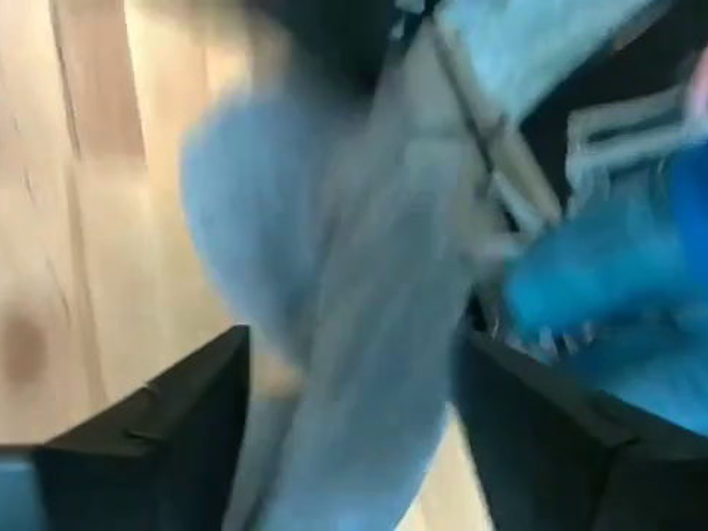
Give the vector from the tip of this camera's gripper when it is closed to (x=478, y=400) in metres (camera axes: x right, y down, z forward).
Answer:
(0.022, 0.006, -0.017)

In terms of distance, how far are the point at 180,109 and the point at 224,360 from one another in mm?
265

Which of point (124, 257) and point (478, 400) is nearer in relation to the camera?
point (478, 400)

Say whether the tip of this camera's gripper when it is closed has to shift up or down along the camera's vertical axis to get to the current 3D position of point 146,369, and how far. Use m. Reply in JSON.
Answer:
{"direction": "down", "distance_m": 0.032}

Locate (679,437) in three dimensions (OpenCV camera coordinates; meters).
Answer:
(0.042, 0.022, 0.064)

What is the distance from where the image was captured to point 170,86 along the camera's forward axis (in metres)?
0.306

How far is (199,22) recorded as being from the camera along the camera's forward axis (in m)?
0.343

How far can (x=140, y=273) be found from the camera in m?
0.248

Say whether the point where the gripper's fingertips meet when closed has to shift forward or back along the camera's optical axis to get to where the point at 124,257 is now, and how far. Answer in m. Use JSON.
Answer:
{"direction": "forward", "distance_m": 0.136}

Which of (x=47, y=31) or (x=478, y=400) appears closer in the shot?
(x=478, y=400)

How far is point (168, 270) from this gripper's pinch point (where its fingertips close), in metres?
0.182

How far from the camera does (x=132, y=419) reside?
6.2 cm

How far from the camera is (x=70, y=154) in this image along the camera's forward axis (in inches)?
9.86

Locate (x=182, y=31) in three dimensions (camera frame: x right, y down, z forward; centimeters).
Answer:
(-12.2, -16.6, 33.0)

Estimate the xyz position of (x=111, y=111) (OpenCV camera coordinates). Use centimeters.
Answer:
(-14.5, -9.2, 27.4)

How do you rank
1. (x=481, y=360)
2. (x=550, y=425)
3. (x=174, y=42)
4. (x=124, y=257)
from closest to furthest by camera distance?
(x=550, y=425) → (x=481, y=360) → (x=124, y=257) → (x=174, y=42)

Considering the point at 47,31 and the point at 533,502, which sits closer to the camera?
the point at 533,502

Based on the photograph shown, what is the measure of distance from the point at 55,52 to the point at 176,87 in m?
0.071

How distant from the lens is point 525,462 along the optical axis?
0.078 meters

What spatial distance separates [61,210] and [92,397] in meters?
0.098

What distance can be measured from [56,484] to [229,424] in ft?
0.165

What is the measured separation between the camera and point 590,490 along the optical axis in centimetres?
6.4

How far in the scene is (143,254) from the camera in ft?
0.829

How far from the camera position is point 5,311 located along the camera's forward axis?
20.5cm

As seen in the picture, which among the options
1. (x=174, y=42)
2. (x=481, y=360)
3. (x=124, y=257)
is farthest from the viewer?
(x=174, y=42)

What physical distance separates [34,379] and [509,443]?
0.209m

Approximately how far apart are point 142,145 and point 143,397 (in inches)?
9.74
